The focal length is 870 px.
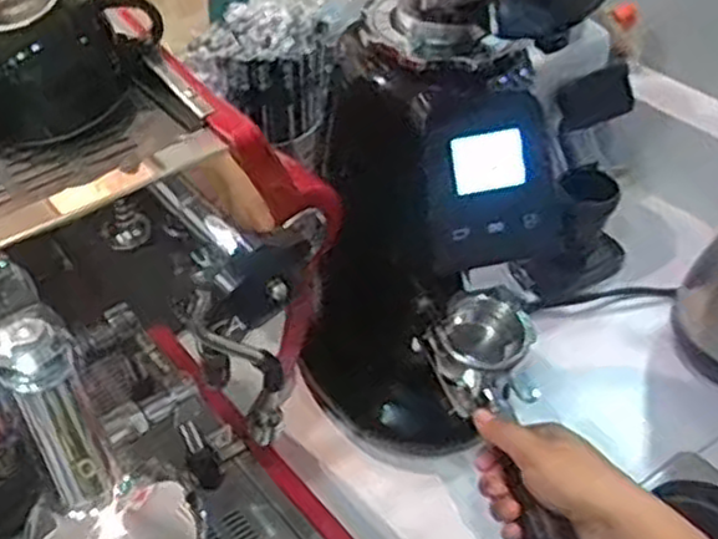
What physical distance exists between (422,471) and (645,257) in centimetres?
35.7

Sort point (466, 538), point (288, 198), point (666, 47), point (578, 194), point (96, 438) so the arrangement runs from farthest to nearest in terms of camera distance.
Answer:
point (666, 47) > point (578, 194) > point (466, 538) > point (288, 198) > point (96, 438)

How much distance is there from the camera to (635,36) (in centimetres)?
101.4

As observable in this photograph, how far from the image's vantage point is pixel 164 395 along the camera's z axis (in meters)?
0.497

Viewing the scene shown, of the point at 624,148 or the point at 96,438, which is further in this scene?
the point at 624,148

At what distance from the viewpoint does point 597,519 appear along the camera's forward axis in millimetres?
557

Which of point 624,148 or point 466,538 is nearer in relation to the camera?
point 466,538

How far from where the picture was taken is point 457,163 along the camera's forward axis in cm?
60.5

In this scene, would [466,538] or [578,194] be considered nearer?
[466,538]

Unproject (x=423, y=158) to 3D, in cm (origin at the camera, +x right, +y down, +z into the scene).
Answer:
(4.0, -7.1, 60.5)

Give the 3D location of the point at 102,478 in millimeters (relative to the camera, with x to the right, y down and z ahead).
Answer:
(-135, 110, 435)

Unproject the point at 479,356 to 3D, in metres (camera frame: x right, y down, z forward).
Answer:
(0.089, 0.068, 0.679)

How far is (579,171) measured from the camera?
908 mm

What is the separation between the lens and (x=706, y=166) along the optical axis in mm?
984

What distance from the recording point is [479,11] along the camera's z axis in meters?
0.632

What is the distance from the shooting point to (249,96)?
0.830m

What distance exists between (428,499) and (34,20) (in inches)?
18.91

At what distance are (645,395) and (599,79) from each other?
0.292m

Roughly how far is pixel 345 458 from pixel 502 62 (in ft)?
1.130

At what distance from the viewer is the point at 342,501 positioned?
73.8cm

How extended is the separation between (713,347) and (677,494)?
0.139m

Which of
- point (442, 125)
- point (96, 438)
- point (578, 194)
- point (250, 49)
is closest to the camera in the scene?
point (96, 438)

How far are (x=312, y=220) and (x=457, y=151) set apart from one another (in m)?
0.113
